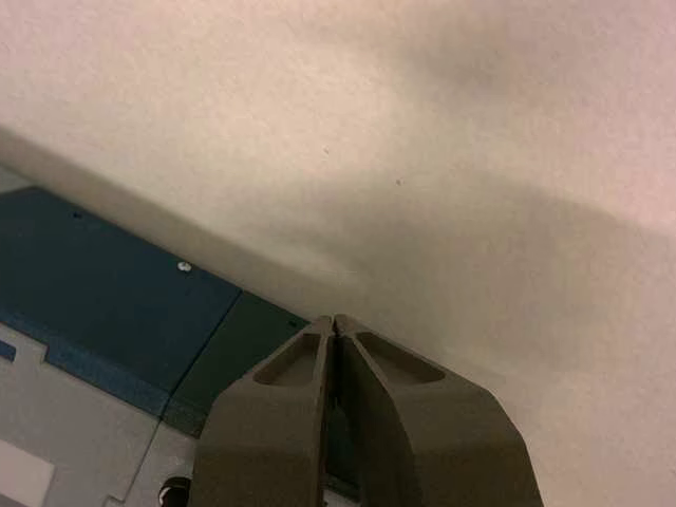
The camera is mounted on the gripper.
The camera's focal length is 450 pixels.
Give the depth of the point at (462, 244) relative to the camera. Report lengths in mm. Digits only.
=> 188
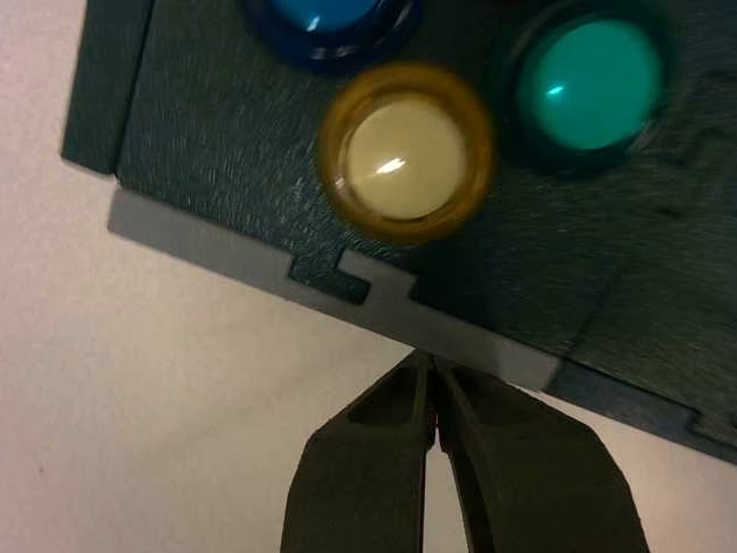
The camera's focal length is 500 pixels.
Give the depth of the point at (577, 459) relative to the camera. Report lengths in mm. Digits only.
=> 74
